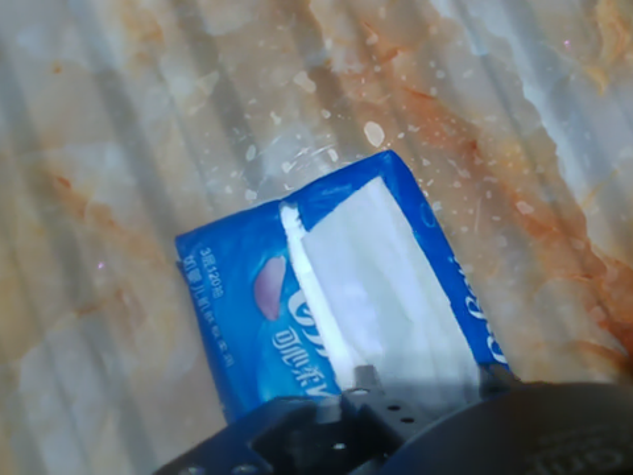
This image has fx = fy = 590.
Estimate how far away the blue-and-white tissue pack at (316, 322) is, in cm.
20.7
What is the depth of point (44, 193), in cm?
26.8
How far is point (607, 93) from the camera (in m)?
0.262
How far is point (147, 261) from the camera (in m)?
0.261
